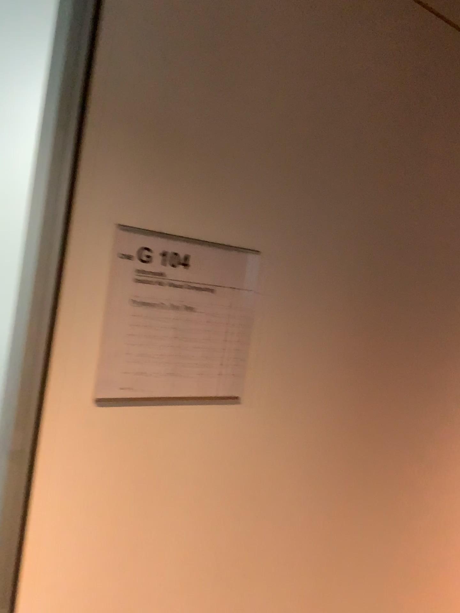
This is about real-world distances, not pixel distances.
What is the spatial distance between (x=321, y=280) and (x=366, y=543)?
514 millimetres

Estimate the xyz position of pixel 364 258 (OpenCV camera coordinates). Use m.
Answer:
(0.22, -0.07, 0.84)

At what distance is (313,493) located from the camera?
0.85m

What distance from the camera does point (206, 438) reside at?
71 centimetres

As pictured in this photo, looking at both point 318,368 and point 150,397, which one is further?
point 318,368

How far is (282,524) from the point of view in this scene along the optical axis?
2.68 ft

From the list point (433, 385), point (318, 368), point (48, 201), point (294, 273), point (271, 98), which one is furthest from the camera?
point (433, 385)

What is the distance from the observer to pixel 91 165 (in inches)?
23.1

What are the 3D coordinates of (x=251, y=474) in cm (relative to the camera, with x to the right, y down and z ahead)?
(3, 26, 77)

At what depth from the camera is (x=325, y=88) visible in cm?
75

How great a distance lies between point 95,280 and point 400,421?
0.64m

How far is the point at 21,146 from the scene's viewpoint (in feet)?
2.06

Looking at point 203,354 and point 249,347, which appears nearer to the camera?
point 203,354

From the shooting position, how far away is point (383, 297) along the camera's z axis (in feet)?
2.88

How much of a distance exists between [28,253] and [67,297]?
88 millimetres

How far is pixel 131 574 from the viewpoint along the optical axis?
2.22 ft

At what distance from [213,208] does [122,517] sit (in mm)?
420

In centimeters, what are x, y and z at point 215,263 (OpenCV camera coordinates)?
(-2, -5, 69)

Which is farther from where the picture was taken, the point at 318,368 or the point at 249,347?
the point at 318,368

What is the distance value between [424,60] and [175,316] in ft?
2.04

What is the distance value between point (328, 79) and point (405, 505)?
789mm

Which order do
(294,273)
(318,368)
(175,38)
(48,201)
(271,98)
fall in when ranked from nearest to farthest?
(48,201)
(175,38)
(271,98)
(294,273)
(318,368)

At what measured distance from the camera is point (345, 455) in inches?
34.5
